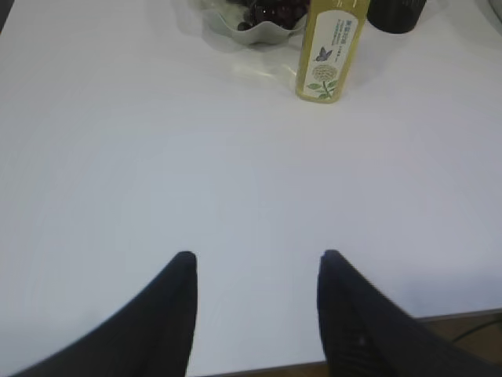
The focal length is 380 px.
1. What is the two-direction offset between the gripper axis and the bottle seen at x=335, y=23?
Right 7.7cm, up 7.5cm
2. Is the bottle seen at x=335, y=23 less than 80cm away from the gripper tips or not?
Yes
